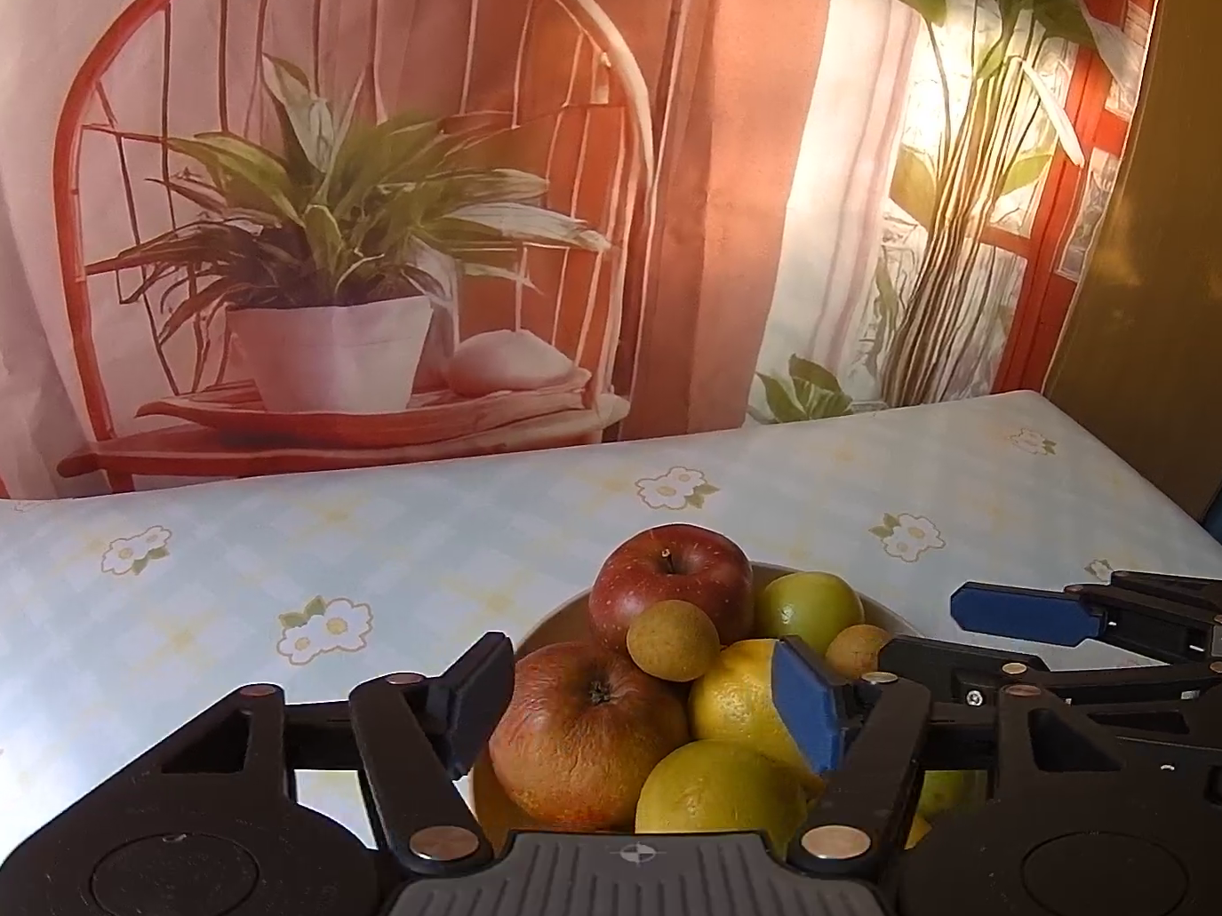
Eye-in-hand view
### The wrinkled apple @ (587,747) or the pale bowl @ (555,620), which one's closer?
wrinkled apple

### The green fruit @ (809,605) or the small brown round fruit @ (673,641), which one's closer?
small brown round fruit

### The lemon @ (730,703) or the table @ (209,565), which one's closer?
lemon

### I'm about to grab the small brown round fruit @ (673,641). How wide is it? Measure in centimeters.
2.9

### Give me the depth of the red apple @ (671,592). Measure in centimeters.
22.4

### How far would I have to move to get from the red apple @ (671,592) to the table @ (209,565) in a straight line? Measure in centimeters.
23.6

